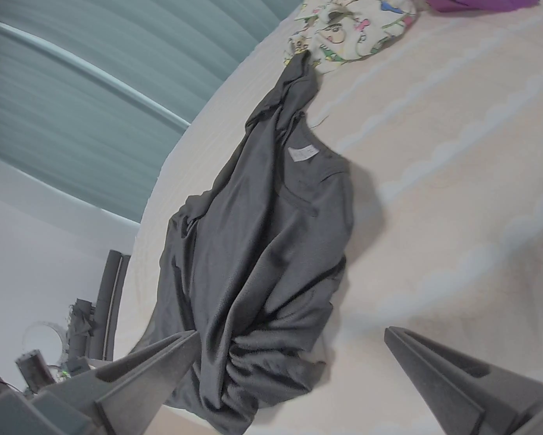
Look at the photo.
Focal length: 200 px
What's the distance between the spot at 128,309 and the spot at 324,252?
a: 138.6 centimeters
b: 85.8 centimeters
b
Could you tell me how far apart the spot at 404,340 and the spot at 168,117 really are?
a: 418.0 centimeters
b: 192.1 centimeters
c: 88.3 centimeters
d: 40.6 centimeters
b
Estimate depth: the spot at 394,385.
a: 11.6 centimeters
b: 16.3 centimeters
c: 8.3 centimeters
c
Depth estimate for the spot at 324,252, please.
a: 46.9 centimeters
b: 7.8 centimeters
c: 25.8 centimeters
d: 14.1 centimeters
d
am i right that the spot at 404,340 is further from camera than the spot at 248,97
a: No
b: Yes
a
